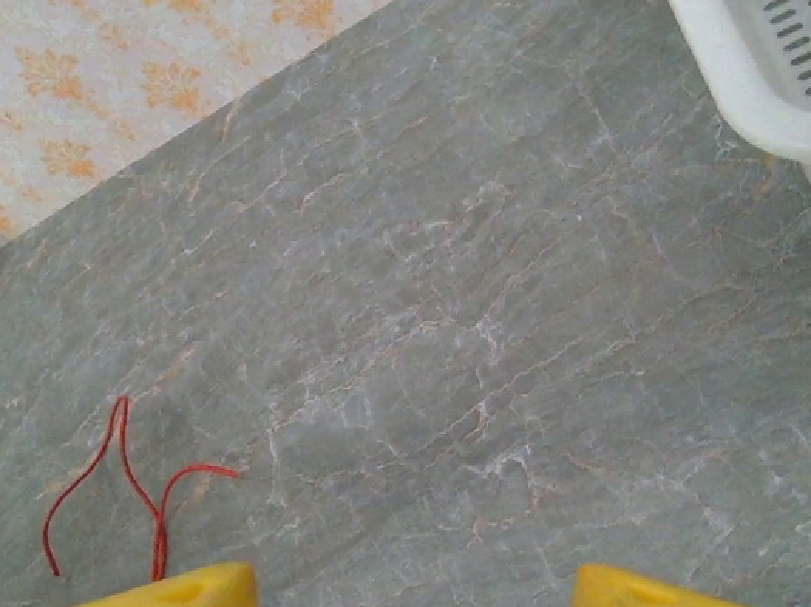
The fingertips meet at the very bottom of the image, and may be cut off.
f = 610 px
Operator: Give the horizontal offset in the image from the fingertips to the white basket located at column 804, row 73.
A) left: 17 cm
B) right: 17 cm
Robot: B
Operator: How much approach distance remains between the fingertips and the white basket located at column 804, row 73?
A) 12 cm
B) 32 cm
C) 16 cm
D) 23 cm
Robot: D
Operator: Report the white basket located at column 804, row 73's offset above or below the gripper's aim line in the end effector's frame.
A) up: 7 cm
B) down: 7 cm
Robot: A
